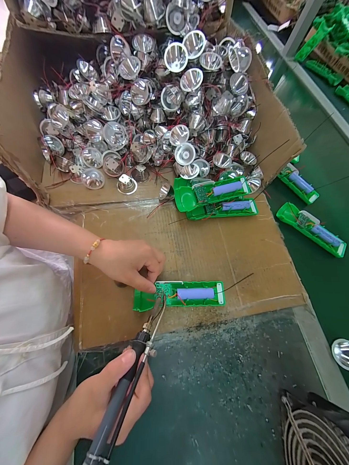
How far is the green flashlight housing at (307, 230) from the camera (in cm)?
37.1
